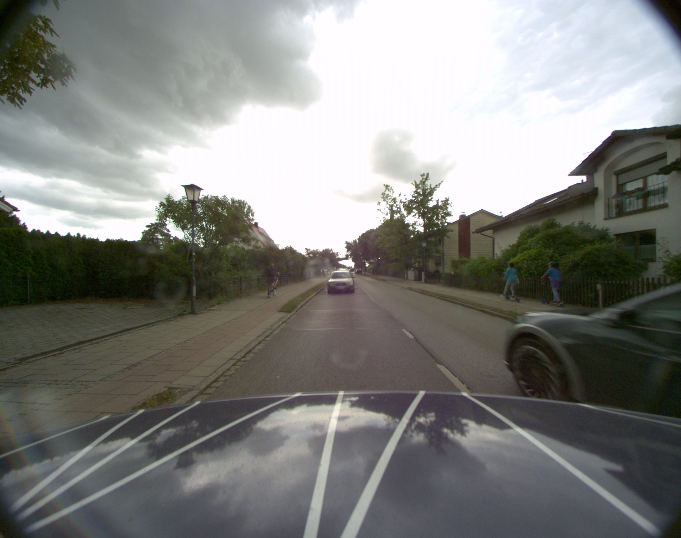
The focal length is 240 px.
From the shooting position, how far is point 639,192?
31.4 feet

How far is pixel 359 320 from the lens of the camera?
25.1ft

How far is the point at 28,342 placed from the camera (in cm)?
505

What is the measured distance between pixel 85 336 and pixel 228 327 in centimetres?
302

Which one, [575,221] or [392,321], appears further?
[575,221]

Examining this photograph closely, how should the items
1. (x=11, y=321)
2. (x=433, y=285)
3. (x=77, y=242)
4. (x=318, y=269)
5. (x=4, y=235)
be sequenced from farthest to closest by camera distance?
(x=318, y=269)
(x=433, y=285)
(x=77, y=242)
(x=4, y=235)
(x=11, y=321)

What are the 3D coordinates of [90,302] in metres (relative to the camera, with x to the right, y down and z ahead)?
(-10.64, 1.30, 10.14)

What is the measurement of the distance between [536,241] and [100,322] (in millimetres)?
16654

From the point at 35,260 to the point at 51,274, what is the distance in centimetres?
66

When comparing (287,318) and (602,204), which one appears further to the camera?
(602,204)

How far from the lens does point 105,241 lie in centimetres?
1103

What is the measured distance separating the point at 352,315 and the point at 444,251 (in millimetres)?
25709

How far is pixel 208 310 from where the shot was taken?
8797mm

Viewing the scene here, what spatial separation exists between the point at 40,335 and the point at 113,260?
21.5 feet

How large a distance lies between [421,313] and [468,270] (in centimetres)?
844

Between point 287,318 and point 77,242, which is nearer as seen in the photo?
point 287,318

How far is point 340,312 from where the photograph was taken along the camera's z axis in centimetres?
926

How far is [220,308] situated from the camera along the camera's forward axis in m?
9.48

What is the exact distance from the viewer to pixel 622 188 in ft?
35.3

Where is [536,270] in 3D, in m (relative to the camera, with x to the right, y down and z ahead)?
(8.05, -0.03, 9.87)

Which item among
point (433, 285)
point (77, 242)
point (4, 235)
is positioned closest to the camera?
point (4, 235)

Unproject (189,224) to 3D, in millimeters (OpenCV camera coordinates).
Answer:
(-5666, -1740, 8903)

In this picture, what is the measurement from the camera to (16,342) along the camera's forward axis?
4.99 meters
